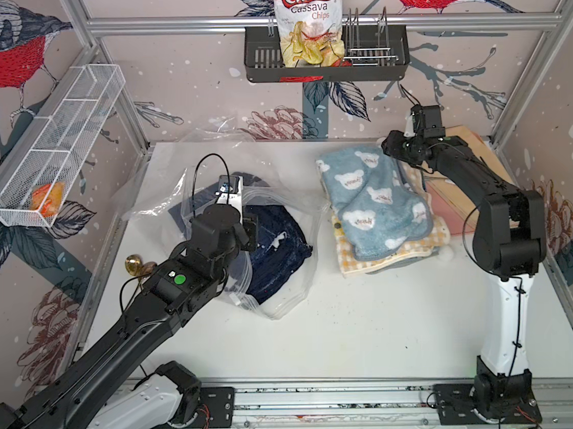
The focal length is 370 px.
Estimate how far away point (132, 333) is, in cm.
46.9
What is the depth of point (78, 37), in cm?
94.6
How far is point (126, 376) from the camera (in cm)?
46.7
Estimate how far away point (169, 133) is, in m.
1.254
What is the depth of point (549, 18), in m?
0.938
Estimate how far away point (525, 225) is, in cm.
61.9
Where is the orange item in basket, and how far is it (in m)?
(48, 198), 0.680 m
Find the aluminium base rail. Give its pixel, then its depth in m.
(542, 406), 0.747 m
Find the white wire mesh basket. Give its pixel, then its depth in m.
(35, 188), 0.714 m
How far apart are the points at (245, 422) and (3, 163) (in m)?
0.680
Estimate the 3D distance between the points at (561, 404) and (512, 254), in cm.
43.2
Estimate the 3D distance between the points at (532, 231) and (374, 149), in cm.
49.7
